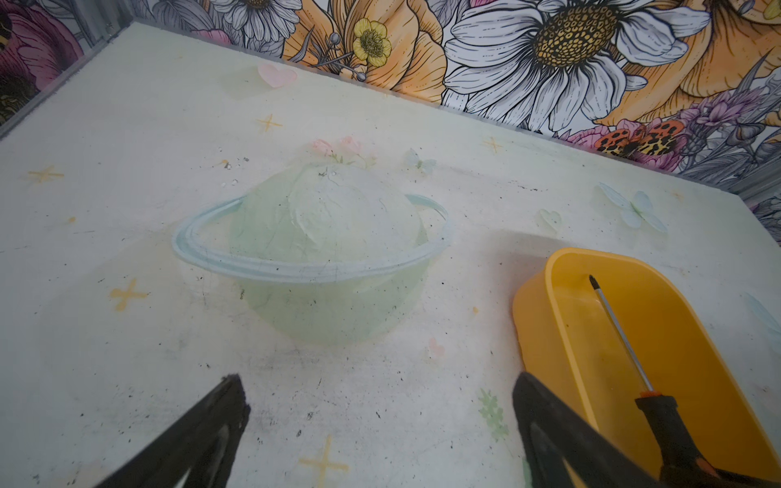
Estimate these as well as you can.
How far should the hand move laterally to line up with the screwdriver at (681,454)?
A) 22 centimeters right
B) 22 centimeters left
A) 22 centimeters right

How far forward, along the gripper's axis, is the screwdriver at (681,454) from the tips of the jaws?
A) 5 centimeters
B) 9 centimeters
C) 2 centimeters
A) 5 centimeters

Hand frame: the screwdriver at (681,454)'s up/down offset from the tool axis?
A) 13 centimeters down
B) 13 centimeters up
A) 13 centimeters down

